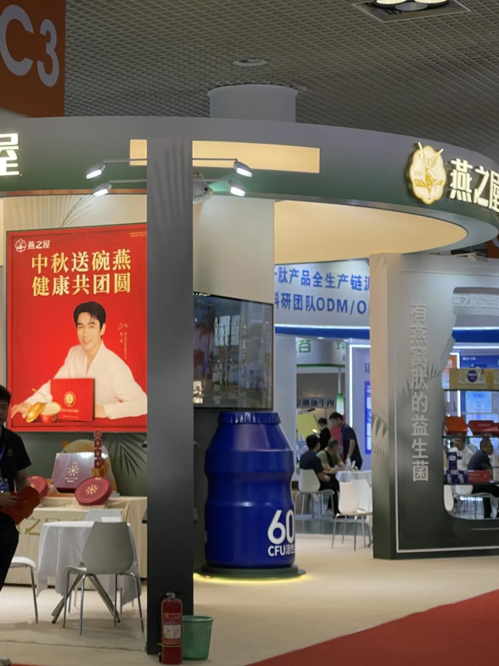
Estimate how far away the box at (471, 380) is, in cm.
1804.1
